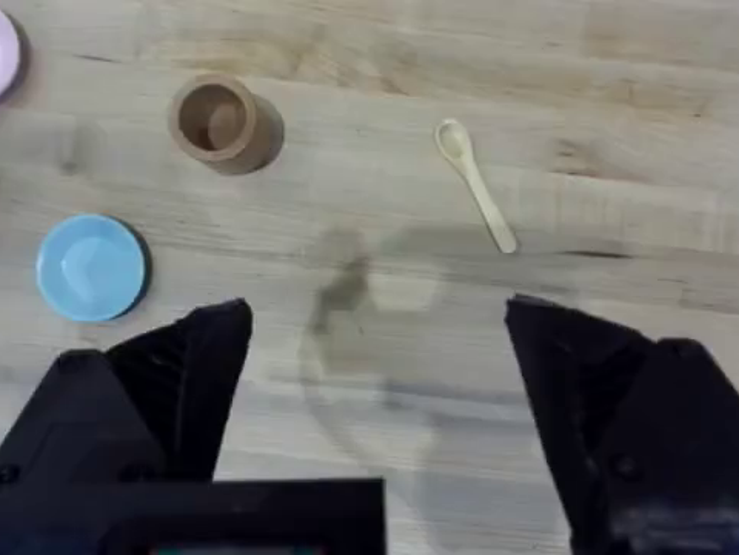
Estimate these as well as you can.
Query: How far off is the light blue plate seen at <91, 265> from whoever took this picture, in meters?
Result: approx. 0.420 meters
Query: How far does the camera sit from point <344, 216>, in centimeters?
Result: approx. 42.6 centimeters
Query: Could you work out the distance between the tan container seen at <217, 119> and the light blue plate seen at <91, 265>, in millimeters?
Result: approx. 144 millimeters
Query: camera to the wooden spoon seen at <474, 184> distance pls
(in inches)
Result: approx. 16.6 inches
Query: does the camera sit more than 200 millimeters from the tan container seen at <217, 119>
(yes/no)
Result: yes
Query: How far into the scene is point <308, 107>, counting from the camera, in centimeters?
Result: approx. 42.4 centimeters
